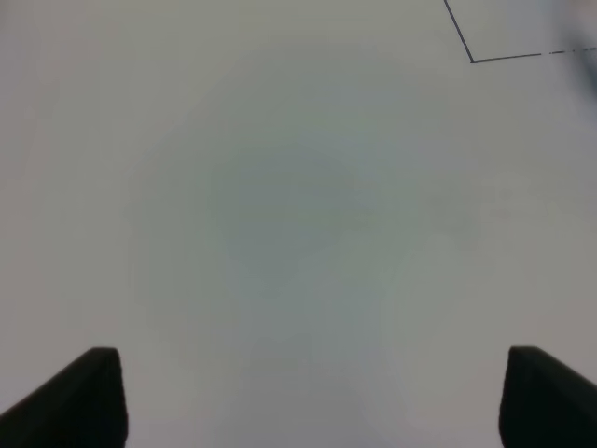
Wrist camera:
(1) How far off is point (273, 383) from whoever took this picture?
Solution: 35 cm
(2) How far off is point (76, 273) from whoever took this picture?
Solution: 38 cm
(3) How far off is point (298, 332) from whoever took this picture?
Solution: 37 cm
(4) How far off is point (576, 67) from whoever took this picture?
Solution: 52 cm
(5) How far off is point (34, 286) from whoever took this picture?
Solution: 37 cm
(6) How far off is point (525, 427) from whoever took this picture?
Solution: 12 cm
